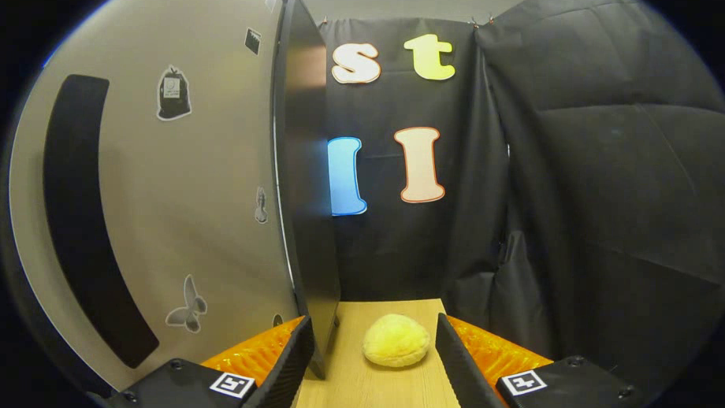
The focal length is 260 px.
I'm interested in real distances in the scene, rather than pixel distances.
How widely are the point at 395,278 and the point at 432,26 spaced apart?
44.29 inches

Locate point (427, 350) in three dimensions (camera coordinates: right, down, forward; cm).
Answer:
(14.1, 36.7, 45.7)

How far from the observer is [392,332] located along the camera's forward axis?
0.44 m

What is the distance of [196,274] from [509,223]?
31.14 inches

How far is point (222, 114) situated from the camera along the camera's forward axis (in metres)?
0.20

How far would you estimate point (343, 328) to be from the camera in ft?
1.89

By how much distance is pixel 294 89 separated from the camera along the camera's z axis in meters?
0.34

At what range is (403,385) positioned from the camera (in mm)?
355

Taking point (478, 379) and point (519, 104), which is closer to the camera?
point (478, 379)

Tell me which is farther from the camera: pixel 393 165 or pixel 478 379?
pixel 393 165

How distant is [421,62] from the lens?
2.505 ft

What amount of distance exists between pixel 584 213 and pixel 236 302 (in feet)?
2.11

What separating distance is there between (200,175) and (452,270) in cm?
80.8

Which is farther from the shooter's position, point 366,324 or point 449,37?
point 449,37

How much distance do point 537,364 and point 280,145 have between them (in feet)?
1.15

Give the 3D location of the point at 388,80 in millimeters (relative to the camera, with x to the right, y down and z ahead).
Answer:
(87, -487, 780)

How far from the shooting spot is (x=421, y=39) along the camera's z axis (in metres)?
0.76

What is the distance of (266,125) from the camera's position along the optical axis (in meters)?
0.29

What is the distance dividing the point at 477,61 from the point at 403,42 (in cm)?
28.5

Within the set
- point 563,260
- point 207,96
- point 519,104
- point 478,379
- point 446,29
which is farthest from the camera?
point 446,29

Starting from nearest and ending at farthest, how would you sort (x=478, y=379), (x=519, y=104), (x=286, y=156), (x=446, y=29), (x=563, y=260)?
(x=478, y=379), (x=286, y=156), (x=563, y=260), (x=519, y=104), (x=446, y=29)

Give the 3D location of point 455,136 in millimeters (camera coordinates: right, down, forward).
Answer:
(306, -256, 771)

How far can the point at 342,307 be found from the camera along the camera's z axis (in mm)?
690
